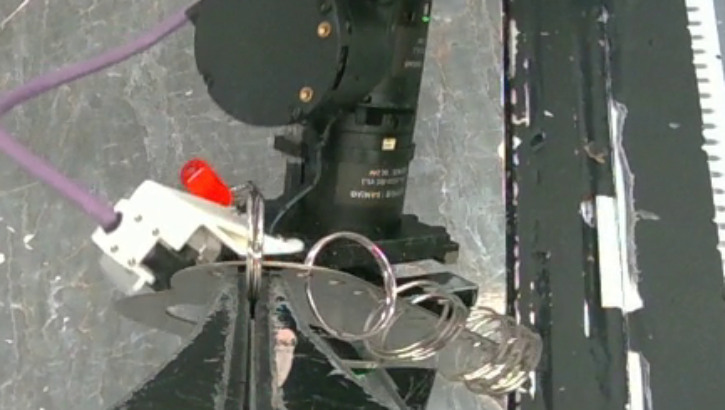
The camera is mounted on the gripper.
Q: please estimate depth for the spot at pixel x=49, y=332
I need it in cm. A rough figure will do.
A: 47 centimeters or so.
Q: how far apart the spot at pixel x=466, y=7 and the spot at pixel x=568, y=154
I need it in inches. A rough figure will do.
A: Looks like 5 inches.
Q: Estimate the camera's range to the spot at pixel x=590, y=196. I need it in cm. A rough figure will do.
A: The camera is 47 centimeters from the spot at pixel x=590, y=196.
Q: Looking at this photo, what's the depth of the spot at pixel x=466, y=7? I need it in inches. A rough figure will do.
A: Looks like 21 inches.
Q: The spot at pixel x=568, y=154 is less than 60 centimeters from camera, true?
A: Yes.
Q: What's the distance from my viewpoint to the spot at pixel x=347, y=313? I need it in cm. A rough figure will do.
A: 30 centimeters from the camera.
